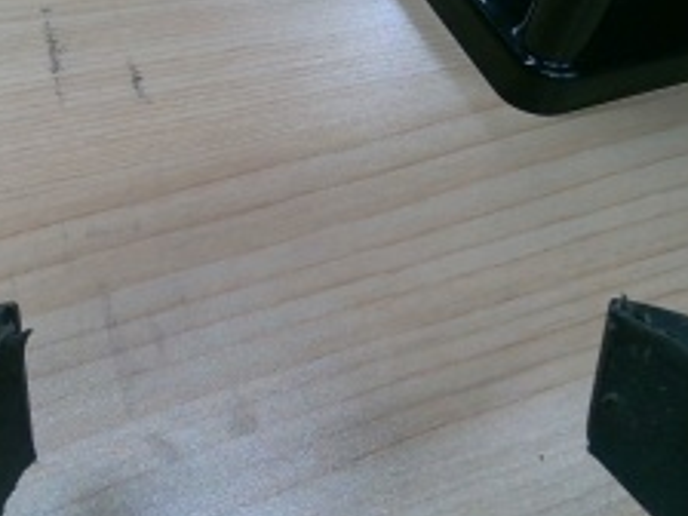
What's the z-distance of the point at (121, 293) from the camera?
0.142 m
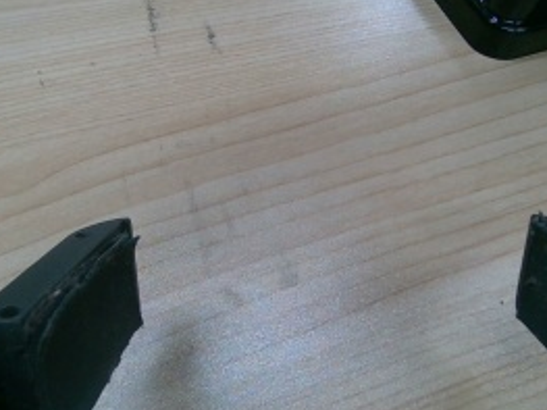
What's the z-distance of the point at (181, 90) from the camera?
0.161 m
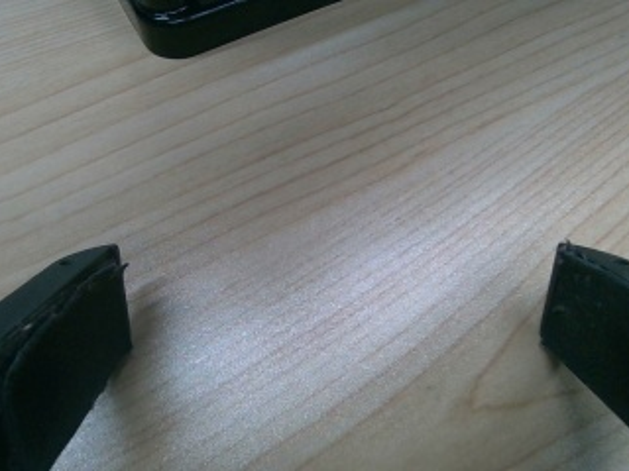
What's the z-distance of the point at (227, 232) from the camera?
0.108 m
